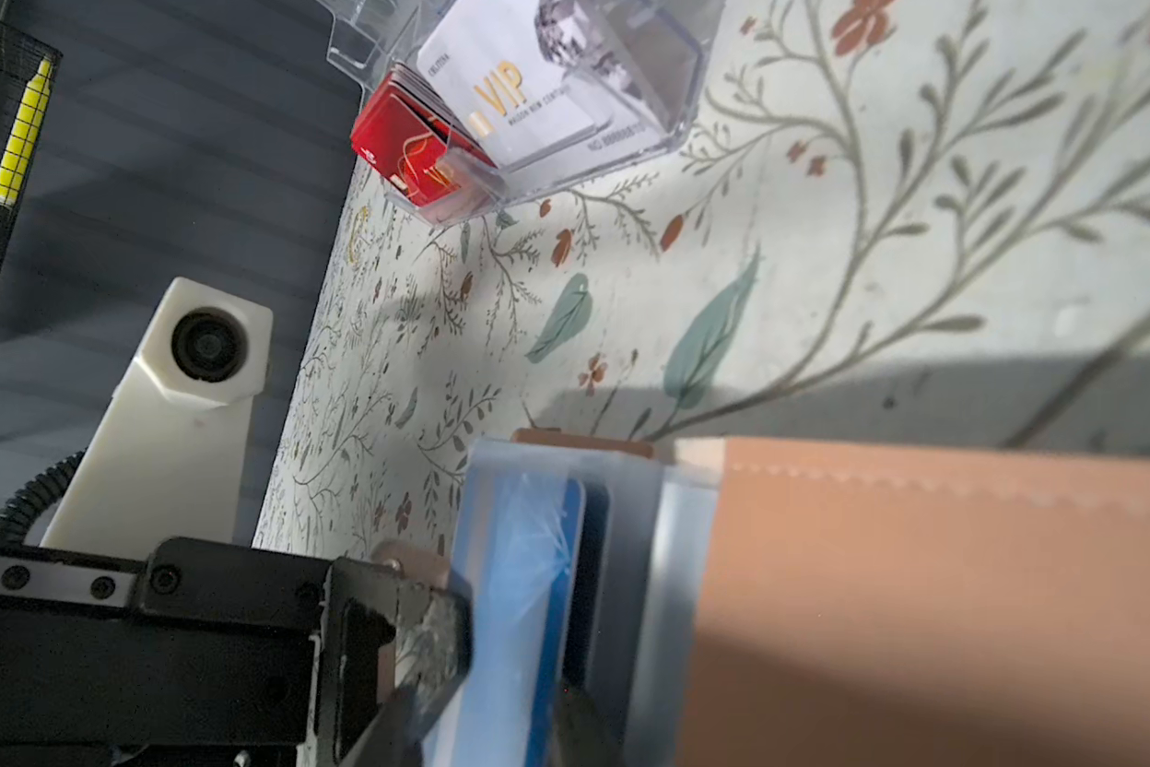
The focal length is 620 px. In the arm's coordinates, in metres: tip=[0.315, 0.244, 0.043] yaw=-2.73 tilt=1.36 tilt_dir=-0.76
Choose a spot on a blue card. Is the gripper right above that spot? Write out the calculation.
Blue card: at (531, 584)
Spot straight below the gripper: (546, 729)
Error right in the image: about 0.000 m
Error up in the image: about 0.022 m
Image right, in the arm's axes = (cos(yaw), sin(yaw)) = (cos(-2.73), sin(-2.73)) = (-0.916, -0.400)
Image up, in the arm's axes = (-sin(yaw), cos(yaw)) = (0.400, -0.916)
Move = error right * image right + error up * image up = 0.000 * (-0.916, -0.400) + 0.022 * (0.400, -0.916) = (0.009, -0.020) m
Target = tip + move = (0.315, 0.244) + (0.009, -0.020) = (0.324, 0.224) m
Distance to move = sqrt(0.009^2 + (-0.020)^2) = 0.022 m
Lined up (within 0.02 m)? 0.022 >= 0.02, so no
